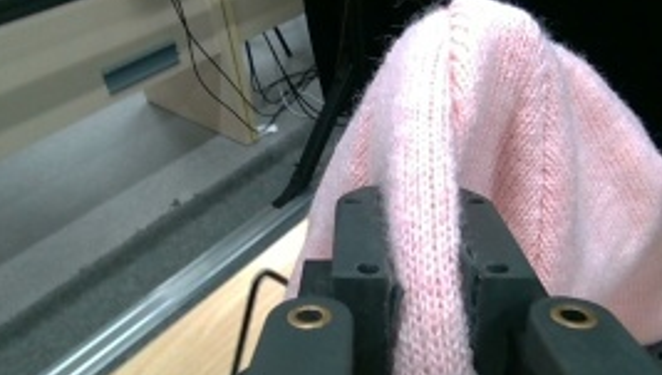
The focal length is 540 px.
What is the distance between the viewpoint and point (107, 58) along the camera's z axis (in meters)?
1.287

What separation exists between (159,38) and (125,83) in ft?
0.464

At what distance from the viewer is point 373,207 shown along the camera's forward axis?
10.3 cm

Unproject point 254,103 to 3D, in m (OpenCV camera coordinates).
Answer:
(-0.256, -0.282, 1.829)

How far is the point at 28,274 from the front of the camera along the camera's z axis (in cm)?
134.9

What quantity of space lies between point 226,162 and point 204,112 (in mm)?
227

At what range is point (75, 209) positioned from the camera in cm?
153.0

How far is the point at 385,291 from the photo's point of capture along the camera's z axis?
3.17 inches

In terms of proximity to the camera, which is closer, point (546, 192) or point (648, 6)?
point (546, 192)

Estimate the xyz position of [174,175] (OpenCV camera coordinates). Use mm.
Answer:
(-460, -36, 1616)

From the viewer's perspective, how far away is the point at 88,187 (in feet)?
5.279

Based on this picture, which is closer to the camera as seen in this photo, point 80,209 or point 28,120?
point 28,120

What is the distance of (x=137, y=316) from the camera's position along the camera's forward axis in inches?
47.56

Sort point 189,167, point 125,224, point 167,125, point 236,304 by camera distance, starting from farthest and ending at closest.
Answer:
1. point 167,125
2. point 189,167
3. point 125,224
4. point 236,304

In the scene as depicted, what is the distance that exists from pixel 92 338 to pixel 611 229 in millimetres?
1220

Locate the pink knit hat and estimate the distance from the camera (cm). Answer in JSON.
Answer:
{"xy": [499, 165], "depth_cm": 12.8}

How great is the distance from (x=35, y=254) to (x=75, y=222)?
0.428 feet

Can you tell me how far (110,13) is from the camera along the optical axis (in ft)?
4.121
